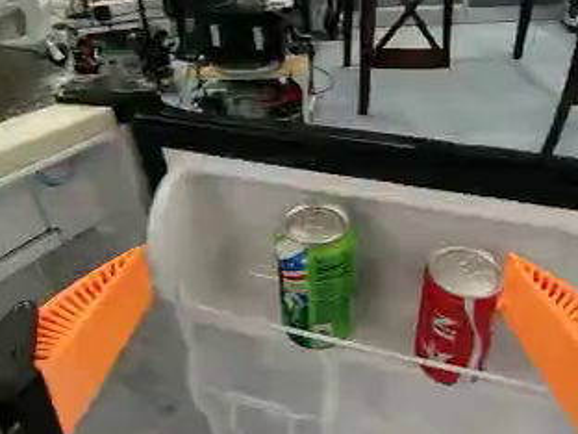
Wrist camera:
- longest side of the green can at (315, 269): 103 millimetres
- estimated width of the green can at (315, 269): 59 millimetres
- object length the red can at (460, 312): 108 millimetres
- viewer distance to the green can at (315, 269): 327 millimetres
